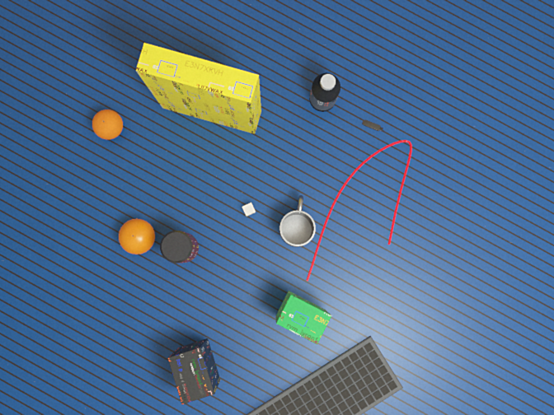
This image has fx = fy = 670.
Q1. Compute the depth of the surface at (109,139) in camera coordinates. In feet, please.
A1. 4.9

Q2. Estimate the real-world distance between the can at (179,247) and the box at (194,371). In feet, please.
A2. 0.8

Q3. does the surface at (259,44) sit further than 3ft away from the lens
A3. yes

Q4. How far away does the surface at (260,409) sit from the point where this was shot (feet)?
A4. 4.7

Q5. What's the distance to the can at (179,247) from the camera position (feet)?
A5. 4.4

